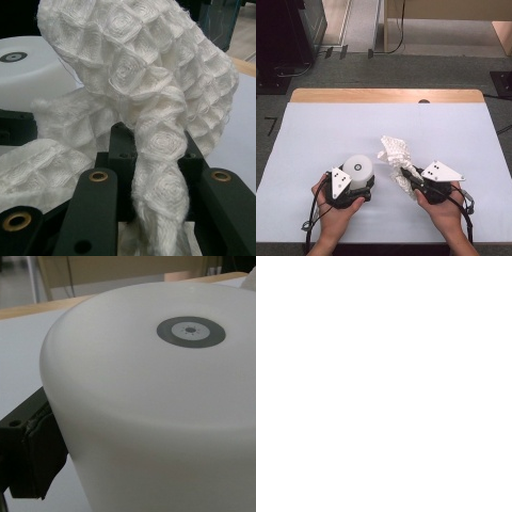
Checking the spot at 99,275 against the spot at 42,482, the farther from the camera turns out to be the spot at 99,275.
From where the picture was taken, the spot at 1,287 is about 255 centimetres away.
Of the spot at 98,277 and the spot at 38,410, the one nearer the lens is the spot at 38,410.
The range from the camera to the spot at 11,482 is 8 centimetres.
